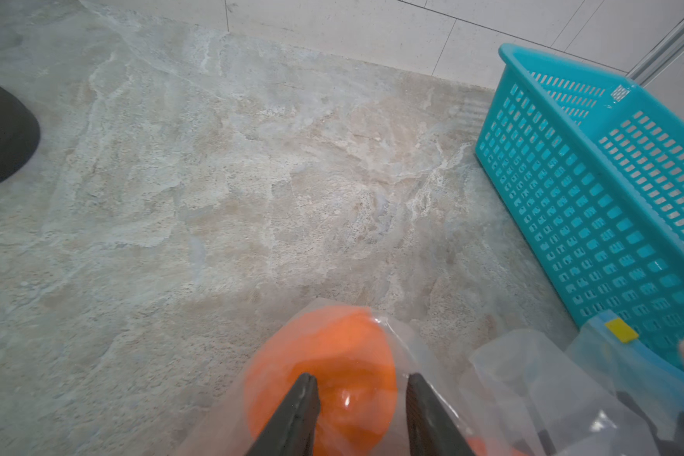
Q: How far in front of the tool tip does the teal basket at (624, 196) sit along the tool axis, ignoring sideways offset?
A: Roughly 0.110 m.
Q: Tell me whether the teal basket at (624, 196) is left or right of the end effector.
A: It's right for the teal basket at (624, 196).
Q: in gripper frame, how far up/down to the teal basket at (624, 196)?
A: Shift 0.029 m up.
